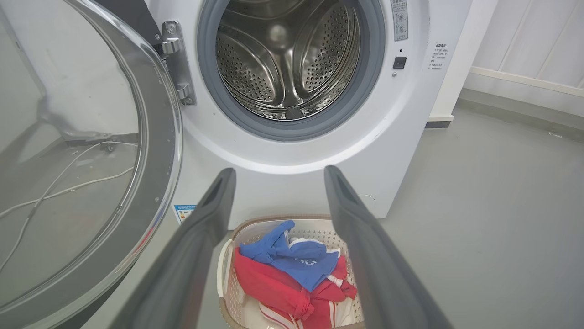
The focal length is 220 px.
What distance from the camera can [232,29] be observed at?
68.7 cm

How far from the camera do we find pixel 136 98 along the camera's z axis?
11.09 inches

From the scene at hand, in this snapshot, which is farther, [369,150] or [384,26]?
[369,150]

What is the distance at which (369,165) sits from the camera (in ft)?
1.799

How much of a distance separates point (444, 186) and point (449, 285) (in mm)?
419

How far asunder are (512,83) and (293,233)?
1903mm

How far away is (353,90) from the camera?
1.519 ft

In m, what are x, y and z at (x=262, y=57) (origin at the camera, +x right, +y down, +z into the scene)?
(-0.091, -0.338, 0.744)

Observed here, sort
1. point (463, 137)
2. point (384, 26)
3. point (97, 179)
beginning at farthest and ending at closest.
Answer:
point (463, 137) → point (384, 26) → point (97, 179)

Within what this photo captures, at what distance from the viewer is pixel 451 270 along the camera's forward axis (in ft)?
1.912

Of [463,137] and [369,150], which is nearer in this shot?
[369,150]

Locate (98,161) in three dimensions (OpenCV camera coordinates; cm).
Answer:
(-23.0, 0.4, 26.3)

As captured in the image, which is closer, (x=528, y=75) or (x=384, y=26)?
(x=384, y=26)

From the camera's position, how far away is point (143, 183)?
0.317 m

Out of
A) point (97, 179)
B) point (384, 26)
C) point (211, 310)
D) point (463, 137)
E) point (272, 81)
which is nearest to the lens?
point (97, 179)

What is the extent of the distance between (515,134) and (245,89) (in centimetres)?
148.3

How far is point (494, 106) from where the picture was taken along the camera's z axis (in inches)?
55.16

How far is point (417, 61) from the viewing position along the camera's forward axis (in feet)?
1.384

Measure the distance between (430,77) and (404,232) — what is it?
1.534ft

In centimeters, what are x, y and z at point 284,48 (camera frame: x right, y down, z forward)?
(-1.9, -36.9, 74.2)

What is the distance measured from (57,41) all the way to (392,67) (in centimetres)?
48.6

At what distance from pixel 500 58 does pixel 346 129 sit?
66.45 inches

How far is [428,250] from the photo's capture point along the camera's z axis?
0.633 meters
